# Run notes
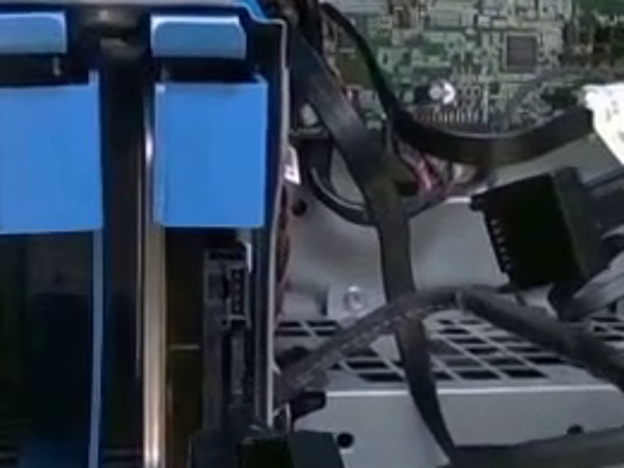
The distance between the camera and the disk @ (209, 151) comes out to 169 mm.
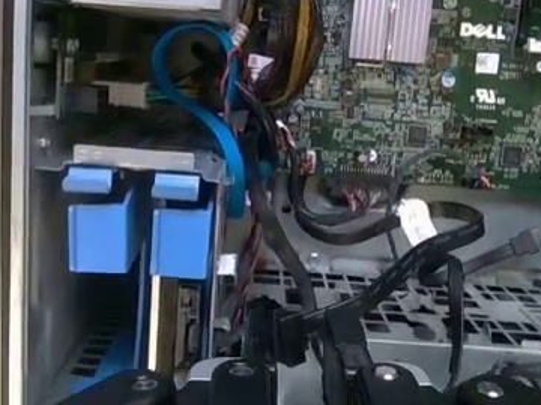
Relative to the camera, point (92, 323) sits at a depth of 323 mm.
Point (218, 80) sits 281 mm from the camera.
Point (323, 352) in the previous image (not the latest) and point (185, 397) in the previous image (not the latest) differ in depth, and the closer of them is point (185, 397) in the previous image (not the latest).
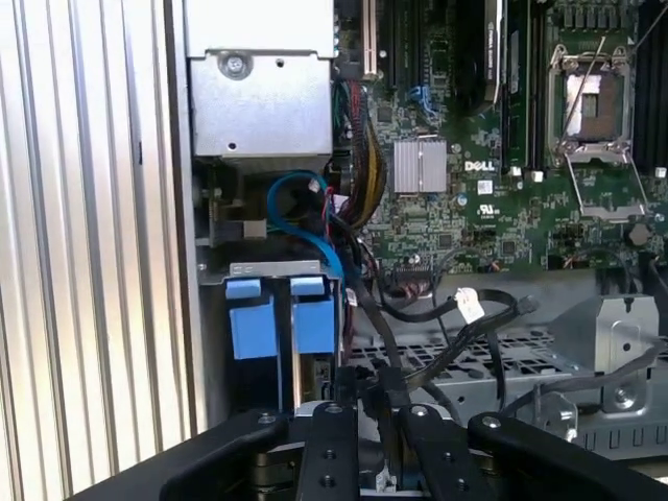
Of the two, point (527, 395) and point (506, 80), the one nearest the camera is point (527, 395).
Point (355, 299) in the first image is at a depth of 332 mm.
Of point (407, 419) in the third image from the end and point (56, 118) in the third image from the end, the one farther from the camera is point (407, 419) in the third image from the end.
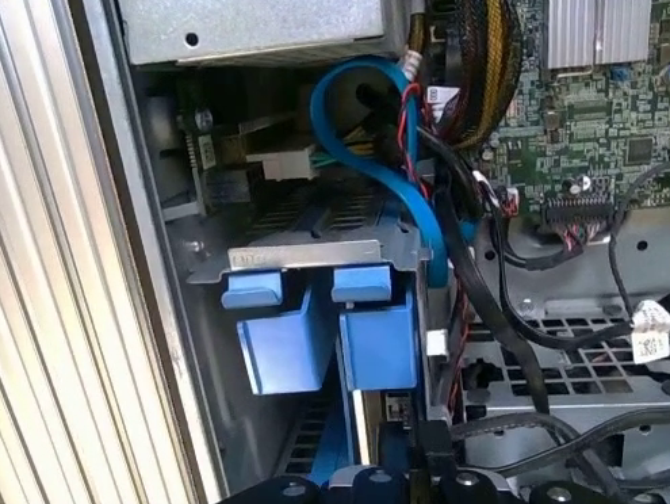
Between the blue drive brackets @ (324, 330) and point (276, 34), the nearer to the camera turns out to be point (276, 34).
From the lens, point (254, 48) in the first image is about 173 mm away.
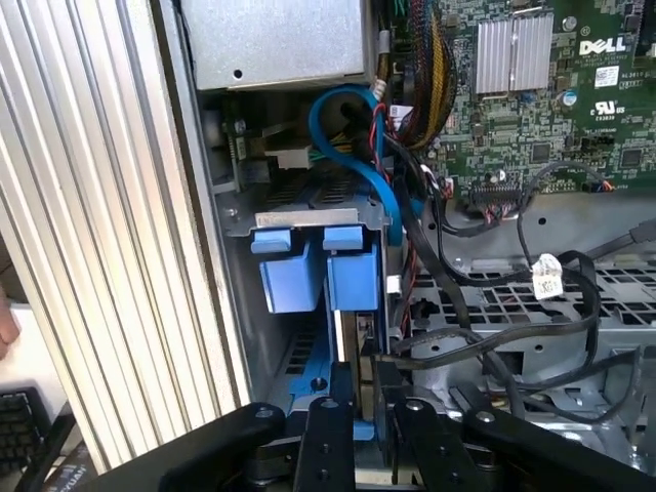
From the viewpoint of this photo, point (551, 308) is 256 mm away.
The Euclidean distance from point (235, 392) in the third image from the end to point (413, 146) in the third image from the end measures 232 mm.
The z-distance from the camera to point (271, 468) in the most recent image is 103 mm.
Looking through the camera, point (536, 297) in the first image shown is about 340 mm away.
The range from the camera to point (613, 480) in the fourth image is 211 mm.
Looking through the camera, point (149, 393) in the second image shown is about 108 mm away.
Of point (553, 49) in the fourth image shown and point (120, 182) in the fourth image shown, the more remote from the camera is point (553, 49) in the fourth image shown.
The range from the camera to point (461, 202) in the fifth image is 295 mm.
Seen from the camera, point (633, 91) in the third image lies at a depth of 357 mm.
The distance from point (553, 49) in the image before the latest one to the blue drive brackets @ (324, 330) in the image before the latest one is 169 mm.
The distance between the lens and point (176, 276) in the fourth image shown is 156 mm.
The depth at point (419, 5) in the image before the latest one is 248 mm.
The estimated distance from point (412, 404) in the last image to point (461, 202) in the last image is 210 mm.
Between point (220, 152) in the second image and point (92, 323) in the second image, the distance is 133 mm.
